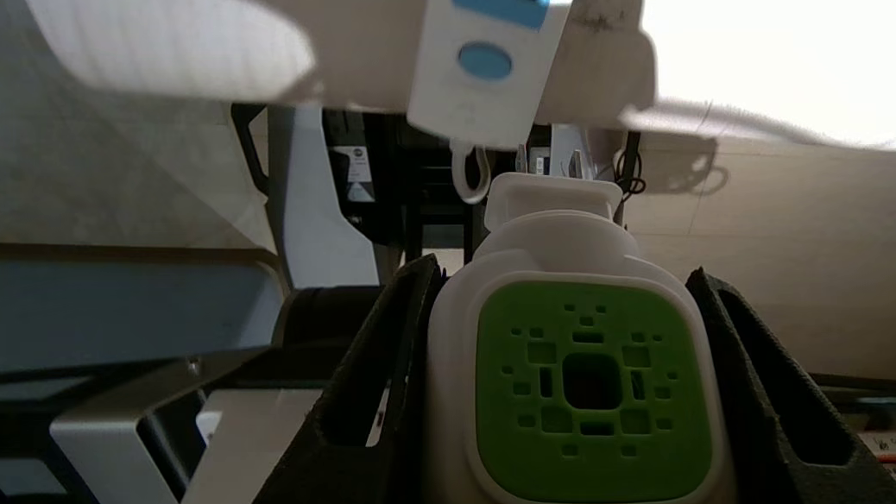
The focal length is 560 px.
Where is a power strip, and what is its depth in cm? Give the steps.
Pixel: (482, 69)
Opposite edges: (419, 50), (548, 73)
Size in the image = √((548 − 419)² + (73 − 50)²) = 131 px
Actual size ≈ 5.9 cm
Distance from the camera = focal length × actual size / size in the image = 560 × 5.9 / 131 = 25.2 cm
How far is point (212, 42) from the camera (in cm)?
24.3
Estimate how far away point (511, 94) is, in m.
0.260
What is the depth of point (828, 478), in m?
0.076
